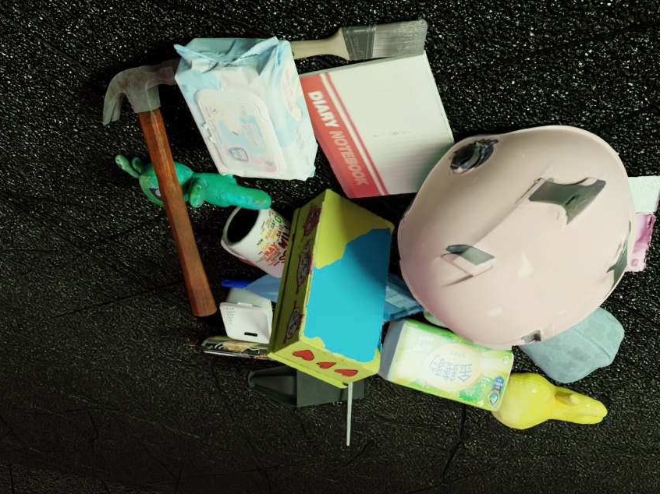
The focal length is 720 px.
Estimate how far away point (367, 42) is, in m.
0.682
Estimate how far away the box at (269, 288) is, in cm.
108.0
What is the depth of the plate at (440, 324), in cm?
97.6
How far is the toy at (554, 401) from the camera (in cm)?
125.2
